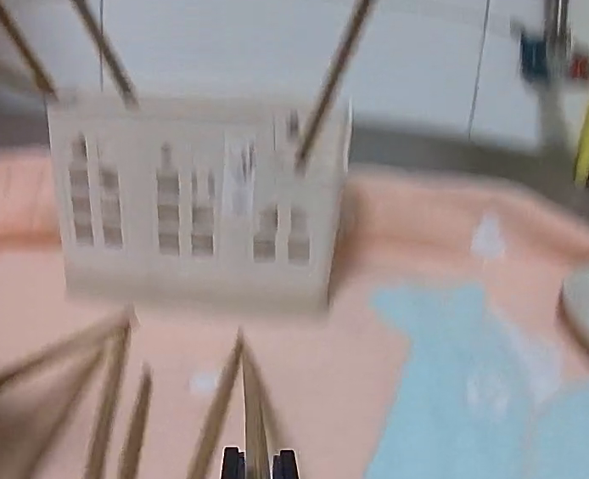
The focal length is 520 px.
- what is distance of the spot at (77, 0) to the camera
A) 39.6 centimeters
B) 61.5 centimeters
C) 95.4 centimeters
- A) 39.6 centimeters
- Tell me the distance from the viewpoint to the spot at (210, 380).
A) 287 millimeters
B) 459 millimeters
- A) 287 millimeters
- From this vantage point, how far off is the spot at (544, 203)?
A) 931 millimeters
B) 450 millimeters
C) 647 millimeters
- B) 450 millimeters
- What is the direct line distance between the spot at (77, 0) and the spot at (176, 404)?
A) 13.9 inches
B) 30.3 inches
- A) 13.9 inches
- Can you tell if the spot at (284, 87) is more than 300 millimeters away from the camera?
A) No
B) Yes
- B) Yes
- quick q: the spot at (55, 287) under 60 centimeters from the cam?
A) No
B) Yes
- B) Yes
